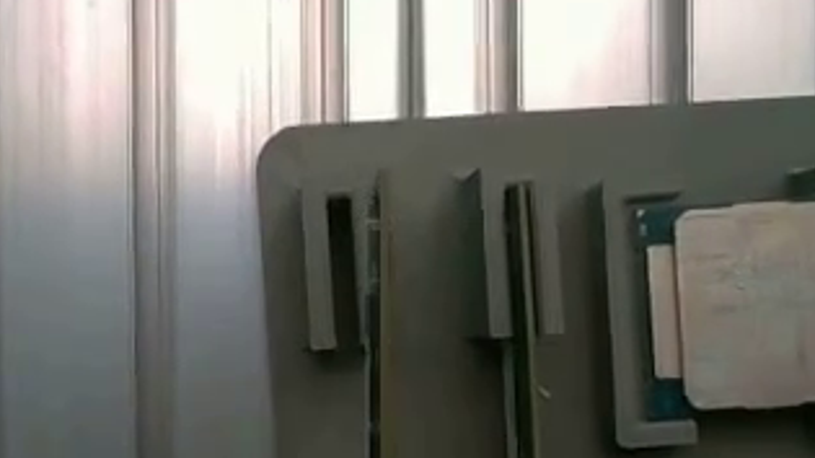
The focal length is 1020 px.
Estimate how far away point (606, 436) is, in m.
0.225
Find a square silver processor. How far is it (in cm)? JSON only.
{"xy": [764, 288], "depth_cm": 21.3}
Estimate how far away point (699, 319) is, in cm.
21.3
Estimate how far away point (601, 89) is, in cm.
23.3
